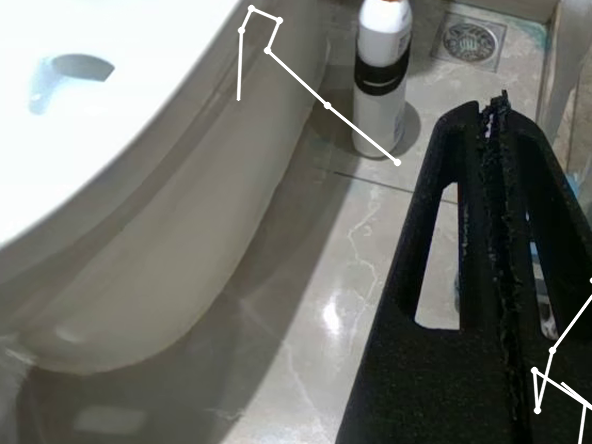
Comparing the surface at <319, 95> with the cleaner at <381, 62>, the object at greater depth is the surface at <319, 95>.
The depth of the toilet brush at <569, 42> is 0.458 meters.
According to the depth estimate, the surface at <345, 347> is 0.775 meters from the camera.
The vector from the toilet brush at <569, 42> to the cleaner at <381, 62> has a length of 0.313 meters.
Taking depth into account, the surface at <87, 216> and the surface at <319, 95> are 0.580 meters apart.
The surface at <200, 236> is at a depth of 0.739 meters.
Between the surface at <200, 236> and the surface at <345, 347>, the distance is 0.198 meters.
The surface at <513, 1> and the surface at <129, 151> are 0.757 meters apart.
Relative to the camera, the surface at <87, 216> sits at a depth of 0.445 meters.
